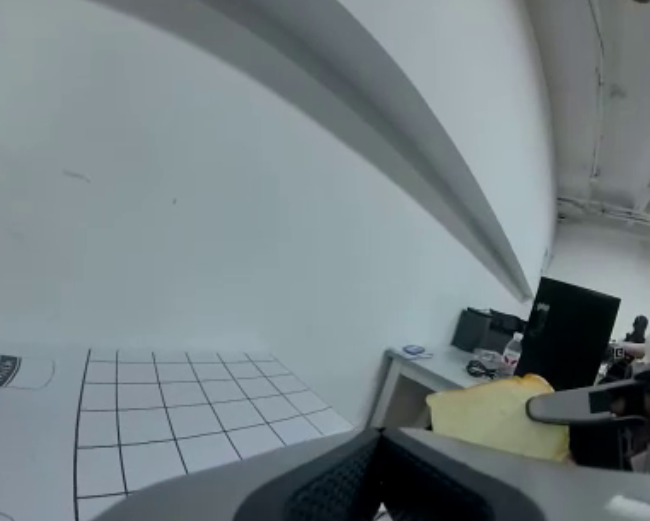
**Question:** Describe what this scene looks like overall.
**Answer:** A wide-angle view shows a mostly white room, with a black grid on a white surface at the lower left. On the right, a grey gripper holds a pale yellow slice with a brown edge, in front of a desk with assorted items on it. Dark gripper jaws show at the bottom edge of the view.

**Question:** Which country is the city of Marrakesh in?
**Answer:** Marrakesh is in Morocco.

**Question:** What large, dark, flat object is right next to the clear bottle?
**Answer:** A black monitor.

**Question:** How far are the spot at (x=451, y=137) and the bread @ (x=500, y=419) from each other? I need it in mm. Roughly is fine.
**Answer:** 743 millimetres

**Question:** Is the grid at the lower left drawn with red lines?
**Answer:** No, the lines are black.

